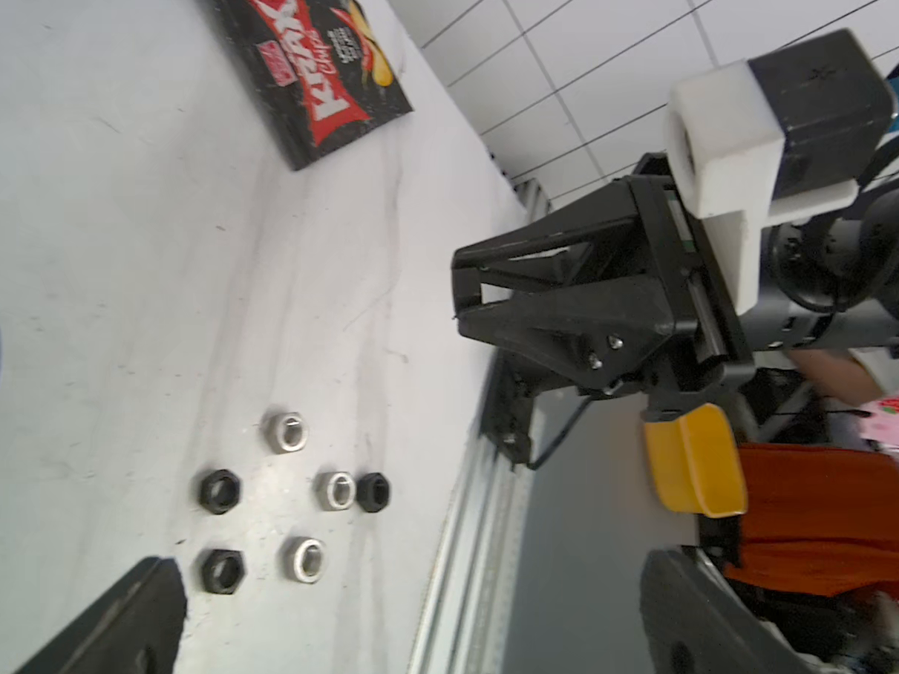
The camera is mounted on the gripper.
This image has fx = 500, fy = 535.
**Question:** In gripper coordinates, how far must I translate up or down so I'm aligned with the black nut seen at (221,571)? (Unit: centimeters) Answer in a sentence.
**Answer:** The gripper's vertical error to the black nut seen at (221,571), expressed in its own frame, is 17.2 cm down.

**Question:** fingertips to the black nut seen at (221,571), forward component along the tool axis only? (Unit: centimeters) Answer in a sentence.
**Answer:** The gripper's remaining advance to be level with the black nut seen at (221,571) is 12.3 cm.

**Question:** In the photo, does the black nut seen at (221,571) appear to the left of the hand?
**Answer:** yes

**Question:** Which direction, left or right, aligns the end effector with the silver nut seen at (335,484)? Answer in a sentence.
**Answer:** The lateral correction needed for the silver nut seen at (335,484) is to the left.

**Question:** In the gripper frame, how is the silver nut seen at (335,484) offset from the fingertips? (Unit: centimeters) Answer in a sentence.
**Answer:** In the end effector's frame, the offset from the fingertips to the silver nut seen at (335,484) is 4.2 cm left, 18.5 cm down and 19.5 cm forward.

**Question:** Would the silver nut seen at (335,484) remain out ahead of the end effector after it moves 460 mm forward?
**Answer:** no

